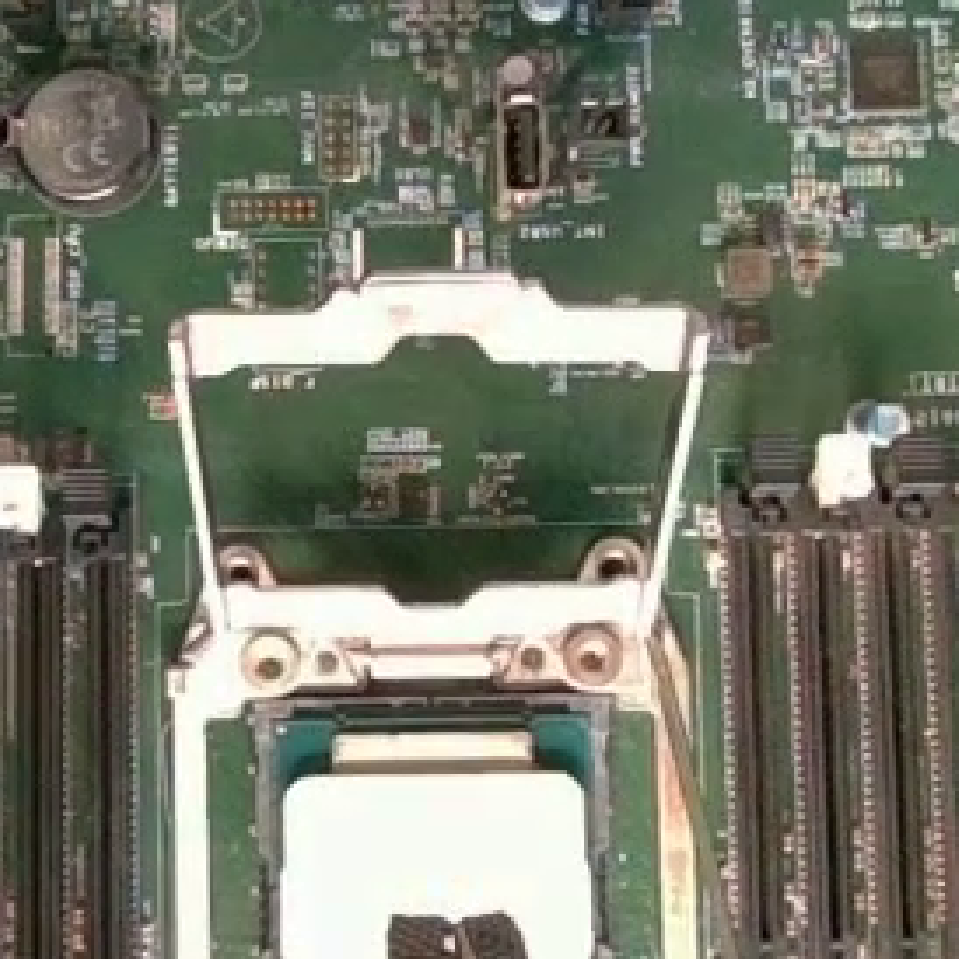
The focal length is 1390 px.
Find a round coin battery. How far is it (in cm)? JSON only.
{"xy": [85, 138], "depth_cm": 20.6}
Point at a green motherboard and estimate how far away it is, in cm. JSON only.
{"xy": [827, 162], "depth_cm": 21.1}
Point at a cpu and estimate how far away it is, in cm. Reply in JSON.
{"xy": [425, 862], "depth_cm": 19.4}
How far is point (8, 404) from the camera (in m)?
0.210
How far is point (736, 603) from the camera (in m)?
0.202
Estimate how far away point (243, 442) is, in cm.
20.9
